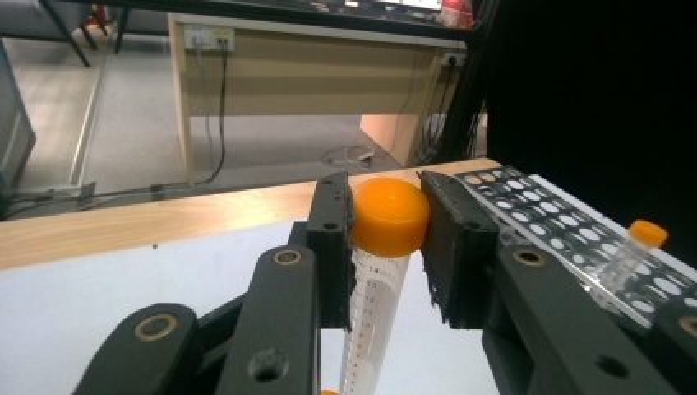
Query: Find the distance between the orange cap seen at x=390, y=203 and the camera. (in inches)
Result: 4.0 in
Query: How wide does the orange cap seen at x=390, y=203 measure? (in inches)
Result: 0.8 in
